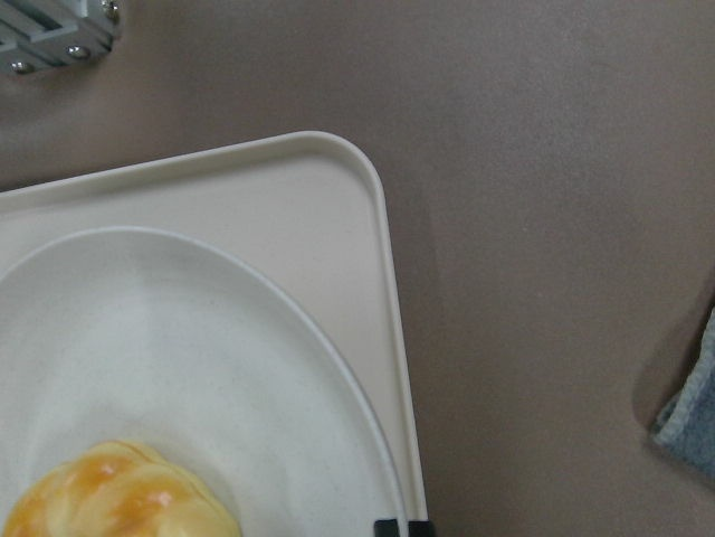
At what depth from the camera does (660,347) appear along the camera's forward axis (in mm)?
201

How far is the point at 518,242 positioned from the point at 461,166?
41 millimetres

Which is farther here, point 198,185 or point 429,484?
point 198,185

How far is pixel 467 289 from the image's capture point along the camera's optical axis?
21.8 cm

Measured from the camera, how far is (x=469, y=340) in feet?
0.710

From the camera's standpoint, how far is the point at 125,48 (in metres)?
0.261

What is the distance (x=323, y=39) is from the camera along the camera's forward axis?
0.789 feet

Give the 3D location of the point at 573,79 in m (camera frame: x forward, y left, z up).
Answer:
(0.216, -0.090, 0.078)

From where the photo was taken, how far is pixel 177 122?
25.2cm

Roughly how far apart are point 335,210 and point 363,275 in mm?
32

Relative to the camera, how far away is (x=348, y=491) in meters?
0.187

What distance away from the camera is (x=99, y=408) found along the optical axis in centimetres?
22.0

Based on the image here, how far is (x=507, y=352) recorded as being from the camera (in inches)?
8.38

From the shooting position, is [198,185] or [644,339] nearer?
[644,339]

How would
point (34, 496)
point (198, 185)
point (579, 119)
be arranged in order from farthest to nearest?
point (198, 185), point (579, 119), point (34, 496)

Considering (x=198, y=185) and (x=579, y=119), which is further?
(x=198, y=185)

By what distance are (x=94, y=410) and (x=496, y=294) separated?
178mm

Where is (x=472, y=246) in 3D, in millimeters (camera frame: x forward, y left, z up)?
(219, -48, 9)

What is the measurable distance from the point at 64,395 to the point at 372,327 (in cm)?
13.6

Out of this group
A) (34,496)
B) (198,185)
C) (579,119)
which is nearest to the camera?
(34,496)

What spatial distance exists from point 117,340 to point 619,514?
21.4cm

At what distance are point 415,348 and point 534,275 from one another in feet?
0.191

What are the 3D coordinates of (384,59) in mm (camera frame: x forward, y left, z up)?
(234, -12, 94)
